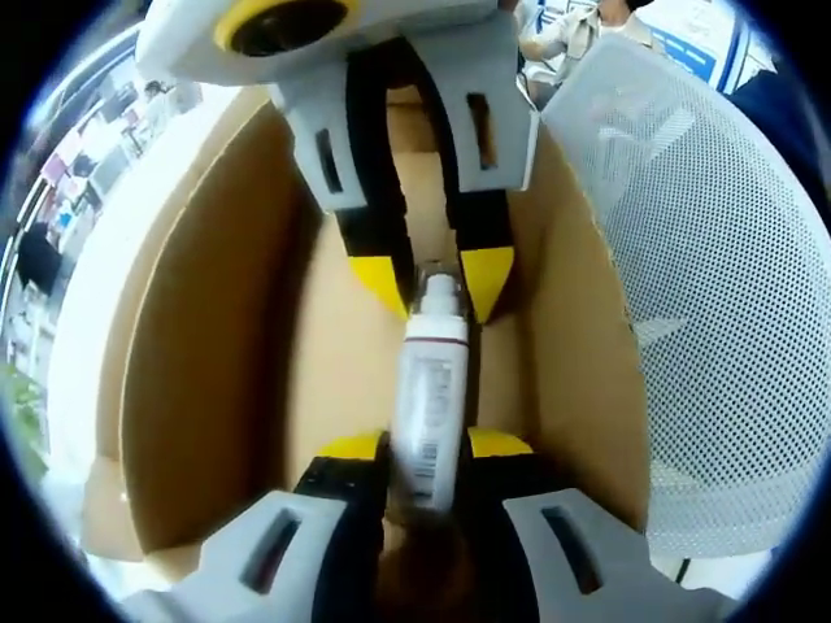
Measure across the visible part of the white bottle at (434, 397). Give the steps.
Actual size ≈ 2.7 cm
Opposite edges: (398, 394), (464, 401)
Size in pixels = √((464 − 398)² + (401 − 394)²) = 66 px
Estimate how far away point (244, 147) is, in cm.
11.2
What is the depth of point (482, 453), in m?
0.082
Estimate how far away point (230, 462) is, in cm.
9.4
